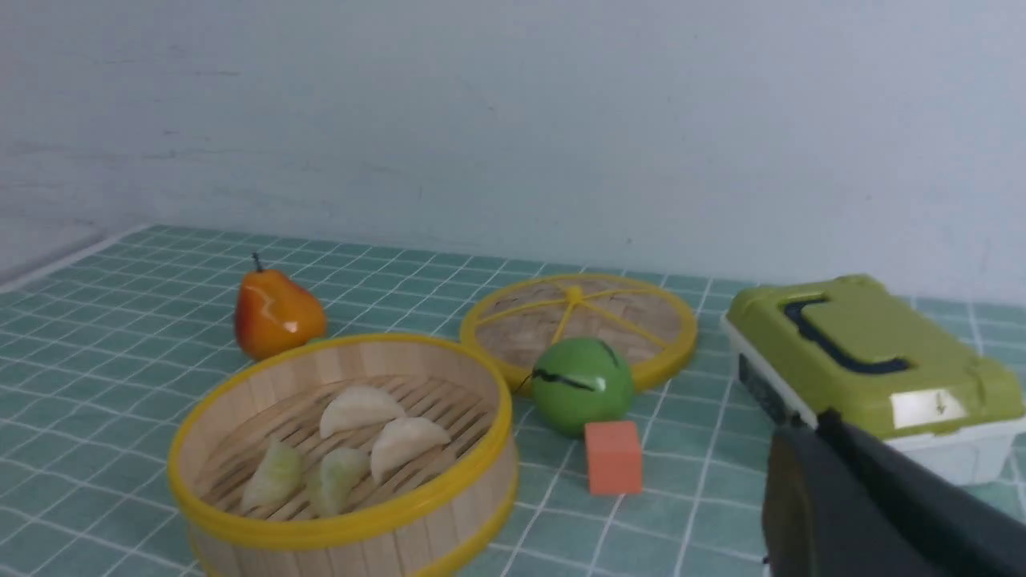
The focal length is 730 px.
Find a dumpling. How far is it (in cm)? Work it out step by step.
Location: (407, 437)
Opposite edges: (370, 461), (434, 423)
Span in the image = sqrt((434 - 370)^2 + (461 - 423)^2) = 74 px
True span: about 5.1 cm
Depth = focal length * true span / span in the image = 730 * 5.1 / 74 = 50.3 cm
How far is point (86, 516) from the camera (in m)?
0.530
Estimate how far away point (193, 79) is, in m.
0.919
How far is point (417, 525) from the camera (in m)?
0.416
